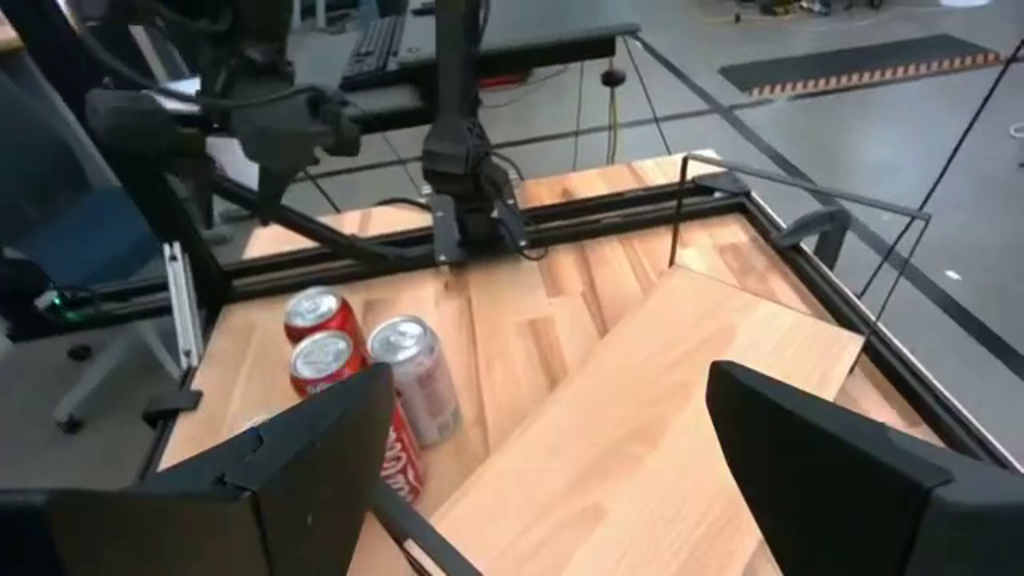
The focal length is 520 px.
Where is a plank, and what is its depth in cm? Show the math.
Pixel: (549, 512)
Endpoints: (581, 368), (757, 536)
Size in the image = √((757 - 581)² + (536 - 368)²) = 243 px
Physical size ≈ 19.3 cm
Distance from the camera = focal length × physical size / size in the image = 520 × 19.3 / 243 = 41.3 cm
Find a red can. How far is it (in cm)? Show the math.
Pixel: (328, 359)
Endpoints: (292, 374), (352, 344)
Size in the image = √((352 - 292)² + (374 - 344)²) = 67 px
Physical size ≈ 5.3 cm
Distance from the camera = focal length × physical size / size in the image = 520 × 5.3 / 67 = 41.1 cm
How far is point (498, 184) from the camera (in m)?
0.661
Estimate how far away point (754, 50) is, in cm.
334.1
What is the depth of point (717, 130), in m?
2.653
